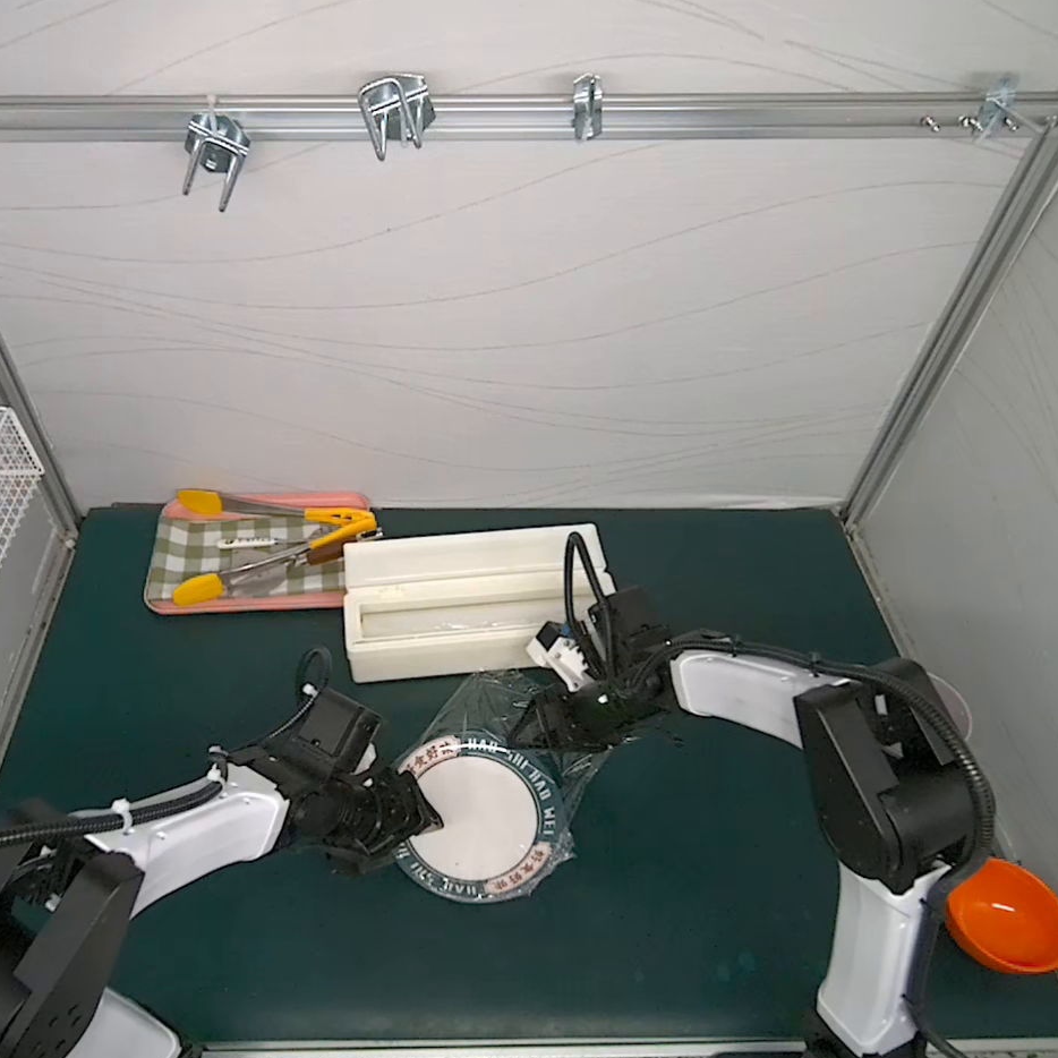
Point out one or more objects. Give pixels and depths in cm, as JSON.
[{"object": "yellow handled tongs", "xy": [326, 532], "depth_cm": 116.7}, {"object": "pink tray checkered cloth", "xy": [252, 555], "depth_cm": 117.3}]
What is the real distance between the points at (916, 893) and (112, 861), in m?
0.515
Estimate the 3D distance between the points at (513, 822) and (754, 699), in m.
0.358
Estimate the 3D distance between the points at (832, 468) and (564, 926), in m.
0.775
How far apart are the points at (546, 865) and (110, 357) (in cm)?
80.0
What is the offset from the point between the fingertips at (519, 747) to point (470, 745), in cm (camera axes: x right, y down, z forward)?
-5.6, 0.0, 0.8
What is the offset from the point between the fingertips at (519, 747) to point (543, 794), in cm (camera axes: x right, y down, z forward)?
2.4, 4.8, -3.0
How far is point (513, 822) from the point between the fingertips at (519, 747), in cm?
9.0
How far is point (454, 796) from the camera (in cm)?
91.7
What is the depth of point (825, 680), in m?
0.588
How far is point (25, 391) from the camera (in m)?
1.084
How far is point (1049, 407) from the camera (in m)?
0.904
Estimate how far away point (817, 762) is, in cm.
55.3
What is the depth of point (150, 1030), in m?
0.619
